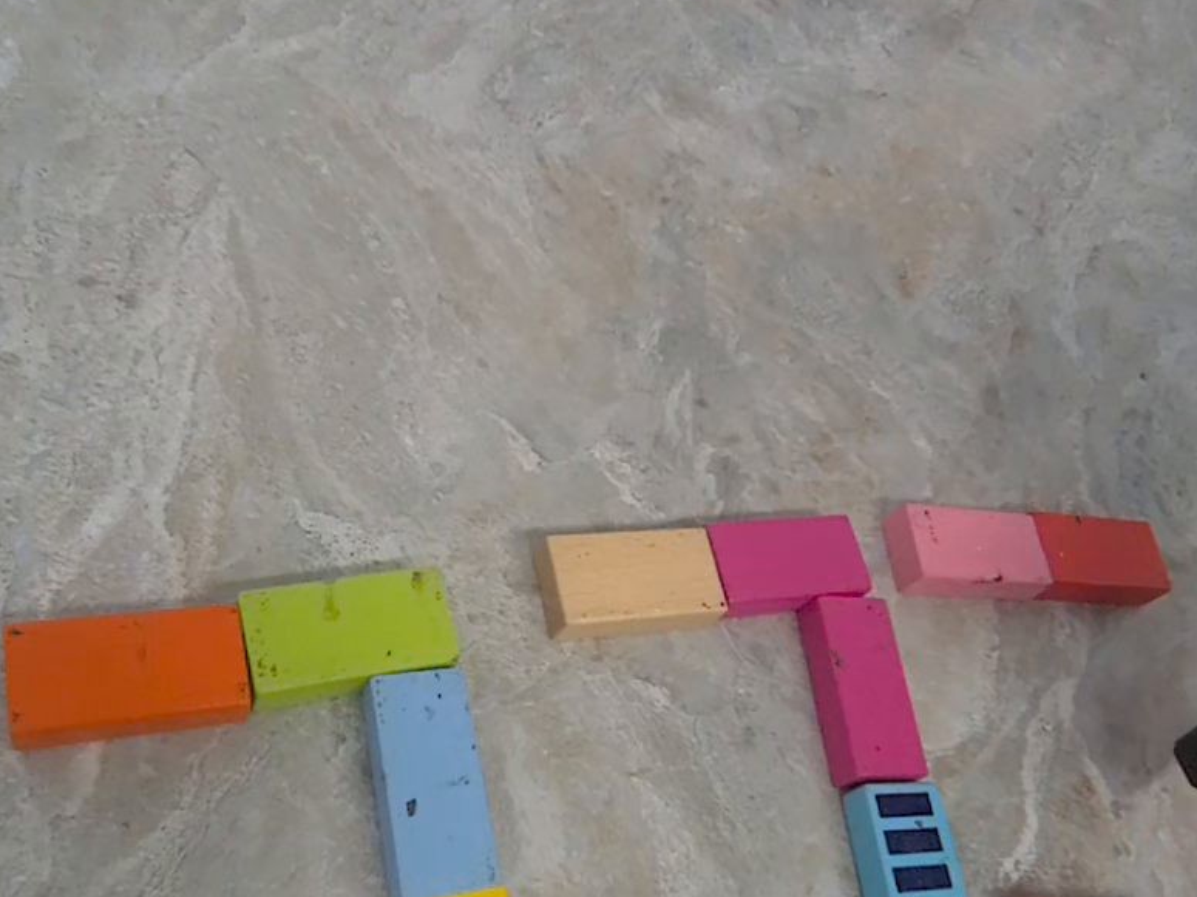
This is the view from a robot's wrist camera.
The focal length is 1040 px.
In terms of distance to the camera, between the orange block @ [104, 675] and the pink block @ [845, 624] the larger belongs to the pink block.
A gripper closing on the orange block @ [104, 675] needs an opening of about 31 millimeters.
